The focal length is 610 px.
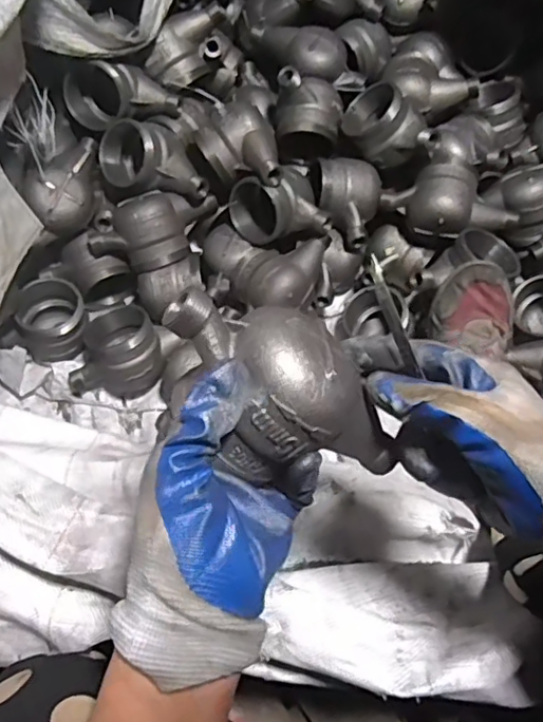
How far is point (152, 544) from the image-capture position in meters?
0.272

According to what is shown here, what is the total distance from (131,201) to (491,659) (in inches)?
23.16

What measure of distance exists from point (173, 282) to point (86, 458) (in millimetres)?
250

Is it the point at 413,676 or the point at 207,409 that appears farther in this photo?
the point at 413,676

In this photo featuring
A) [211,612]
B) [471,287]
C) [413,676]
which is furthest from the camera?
[471,287]

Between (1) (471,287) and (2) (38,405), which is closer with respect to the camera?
(1) (471,287)

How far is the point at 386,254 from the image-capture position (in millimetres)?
763

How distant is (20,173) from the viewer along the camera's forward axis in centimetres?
68.9

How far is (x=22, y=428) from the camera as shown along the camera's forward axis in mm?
601

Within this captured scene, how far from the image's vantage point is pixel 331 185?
2.315 ft

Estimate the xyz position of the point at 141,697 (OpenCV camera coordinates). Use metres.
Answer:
(-0.055, 0.142, 0.258)

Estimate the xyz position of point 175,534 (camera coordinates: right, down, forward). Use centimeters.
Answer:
(-4.3, 7.7, 27.1)

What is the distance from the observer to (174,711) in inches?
10.28

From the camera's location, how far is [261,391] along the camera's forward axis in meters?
0.295

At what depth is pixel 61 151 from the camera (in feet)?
2.426

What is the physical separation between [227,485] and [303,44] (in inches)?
24.44

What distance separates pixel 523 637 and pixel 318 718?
28.5 centimetres

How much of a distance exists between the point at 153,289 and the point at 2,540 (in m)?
0.355

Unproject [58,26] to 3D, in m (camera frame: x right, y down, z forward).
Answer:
(-0.229, -0.361, 0.652)

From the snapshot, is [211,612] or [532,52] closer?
[211,612]

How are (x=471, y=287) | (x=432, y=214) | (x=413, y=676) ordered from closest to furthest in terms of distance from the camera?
(x=413, y=676)
(x=471, y=287)
(x=432, y=214)

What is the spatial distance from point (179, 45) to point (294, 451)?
0.613m

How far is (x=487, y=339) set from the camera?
0.645 meters
